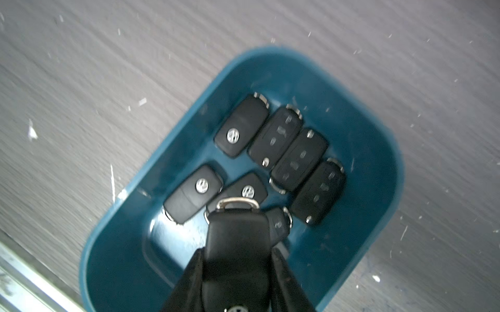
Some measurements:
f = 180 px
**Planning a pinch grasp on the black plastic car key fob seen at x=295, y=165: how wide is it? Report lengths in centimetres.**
3.0

